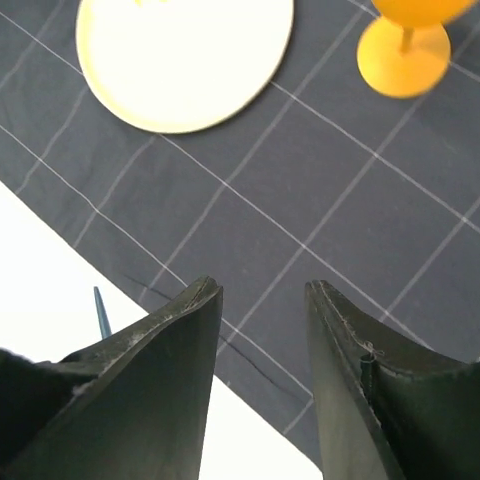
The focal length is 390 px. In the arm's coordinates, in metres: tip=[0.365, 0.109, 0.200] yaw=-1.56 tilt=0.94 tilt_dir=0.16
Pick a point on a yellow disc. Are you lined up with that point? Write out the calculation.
Yellow disc: pixel (396, 74)
Spot straight below the gripper: (308, 271)
Offset right in the picture ≈ 0.074 m
Offset up in the picture ≈ 0.165 m
Picture right, in the arm's axes = (cos(yaw), sin(yaw)) = (cos(-1.56), sin(-1.56)) = (0.011, -1.000)
Picture up, in the arm's axes = (-sin(yaw), cos(yaw)) = (1.000, 0.011)
Move = offset right × picture right + offset up × picture up = 0.074 × (0.011, -1.000) + 0.165 × (1.000, 0.011) = (0.166, -0.072) m
New position = tip + move = (0.365, 0.109) + (0.166, -0.072) = (0.531, 0.037) m
Distance to move = √(0.166² + (-0.072)²) = 0.181 m
Lined up (within 0.02 m)? 0.181 ≥ 0.02, so no
